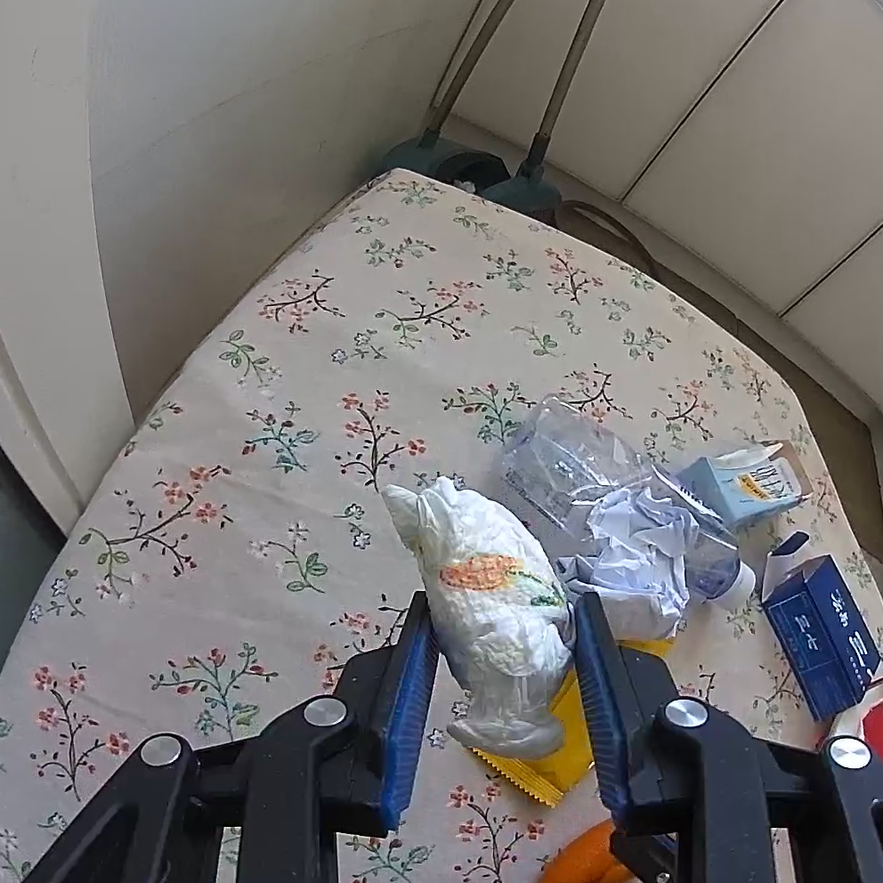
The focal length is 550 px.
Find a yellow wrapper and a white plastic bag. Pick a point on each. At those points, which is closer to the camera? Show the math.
Yellow wrapper: pixel (546, 780), depth ~ 23.7 cm
White plastic bag: pixel (501, 619), depth ~ 10.3 cm
Compare the depths: 10.3 < 23.7
Answer: white plastic bag
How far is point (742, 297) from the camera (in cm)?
100.4
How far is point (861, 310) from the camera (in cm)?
90.5
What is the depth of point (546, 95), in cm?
76.8
